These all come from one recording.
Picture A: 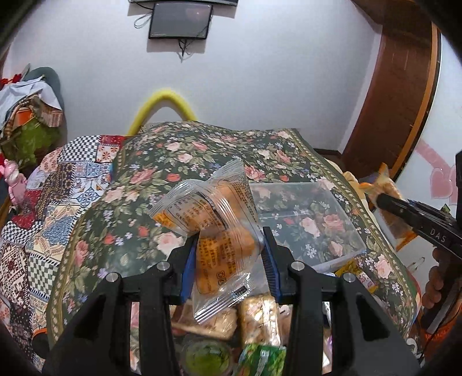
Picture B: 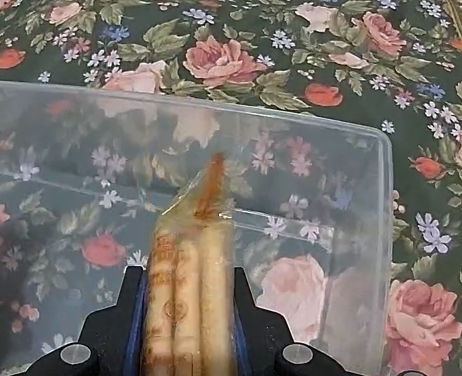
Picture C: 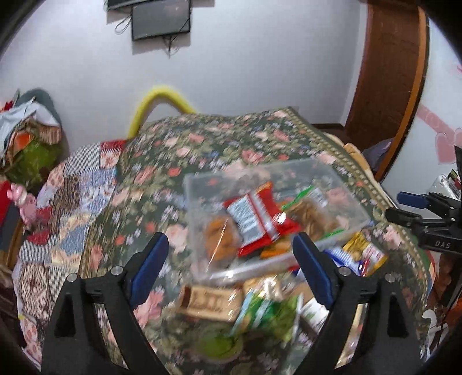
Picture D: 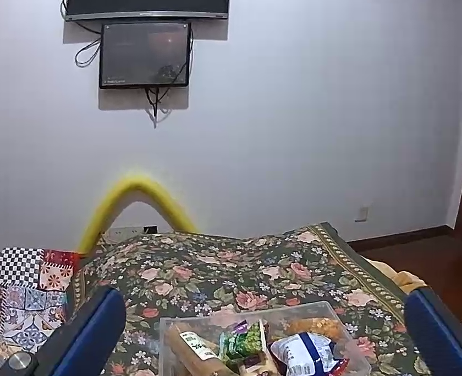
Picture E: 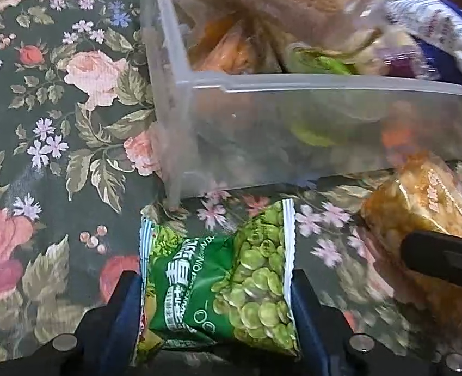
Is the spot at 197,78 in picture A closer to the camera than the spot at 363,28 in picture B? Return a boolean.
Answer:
False
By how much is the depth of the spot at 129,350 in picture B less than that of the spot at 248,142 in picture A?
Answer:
546 millimetres
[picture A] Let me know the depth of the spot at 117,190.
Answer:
321 millimetres
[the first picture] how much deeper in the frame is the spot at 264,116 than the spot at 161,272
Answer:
1417 millimetres
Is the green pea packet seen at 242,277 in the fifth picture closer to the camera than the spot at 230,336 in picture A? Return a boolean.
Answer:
True
